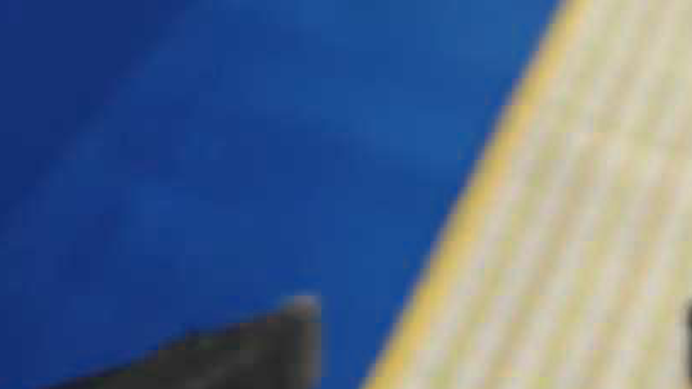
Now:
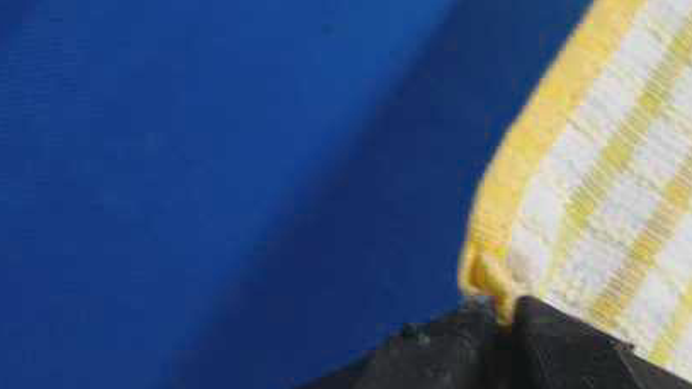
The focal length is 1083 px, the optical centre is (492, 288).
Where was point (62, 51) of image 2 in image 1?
out of view
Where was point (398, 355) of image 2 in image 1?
on the gripper
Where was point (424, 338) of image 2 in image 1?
on the gripper
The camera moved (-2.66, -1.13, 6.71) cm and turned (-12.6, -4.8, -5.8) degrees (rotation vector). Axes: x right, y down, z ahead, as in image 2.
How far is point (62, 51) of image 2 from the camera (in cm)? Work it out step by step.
Same point in image 1: out of view, so can't triangulate
Estimated depth ≈ 23.5 cm
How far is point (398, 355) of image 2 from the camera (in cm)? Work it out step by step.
Same point in image 1: it moves with the camera, so can't triangulate
Estimated depth ≈ 13.1 cm
